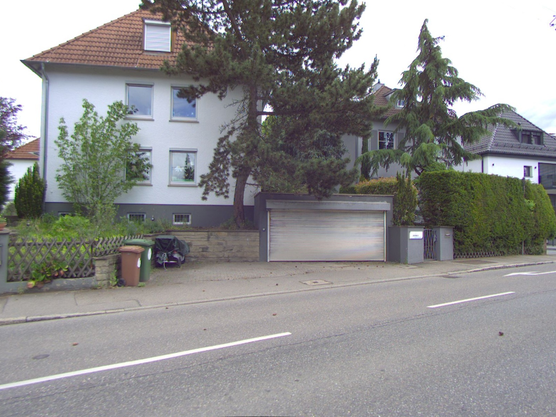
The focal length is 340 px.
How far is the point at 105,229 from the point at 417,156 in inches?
546

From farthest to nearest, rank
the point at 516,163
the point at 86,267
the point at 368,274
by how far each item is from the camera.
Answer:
the point at 516,163 > the point at 368,274 > the point at 86,267

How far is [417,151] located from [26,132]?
17.5m

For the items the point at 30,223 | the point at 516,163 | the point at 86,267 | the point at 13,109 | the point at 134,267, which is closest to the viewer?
the point at 86,267

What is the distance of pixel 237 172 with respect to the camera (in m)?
11.3

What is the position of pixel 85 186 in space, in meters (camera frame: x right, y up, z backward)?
(-7.96, 0.88, -13.75)

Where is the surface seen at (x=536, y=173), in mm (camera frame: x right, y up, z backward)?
(22758, 2991, -31449)

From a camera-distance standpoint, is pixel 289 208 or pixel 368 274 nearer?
pixel 368 274

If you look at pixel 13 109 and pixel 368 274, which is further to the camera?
pixel 13 109

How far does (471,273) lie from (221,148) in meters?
9.26

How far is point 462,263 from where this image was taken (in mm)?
12824

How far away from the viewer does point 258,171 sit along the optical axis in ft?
40.0

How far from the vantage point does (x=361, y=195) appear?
14.0 meters

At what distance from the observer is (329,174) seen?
38.7ft

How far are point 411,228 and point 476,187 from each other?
4.31 meters

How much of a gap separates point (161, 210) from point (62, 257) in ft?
23.3

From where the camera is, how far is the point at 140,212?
14.3m

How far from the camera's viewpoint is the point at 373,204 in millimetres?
13836

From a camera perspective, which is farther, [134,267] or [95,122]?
[95,122]

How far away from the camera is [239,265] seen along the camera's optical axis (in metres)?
11.3

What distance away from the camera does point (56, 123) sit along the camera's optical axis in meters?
13.8

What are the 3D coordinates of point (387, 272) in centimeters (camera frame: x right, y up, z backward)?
(330, -187, -1049)

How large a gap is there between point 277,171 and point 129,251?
5242 mm
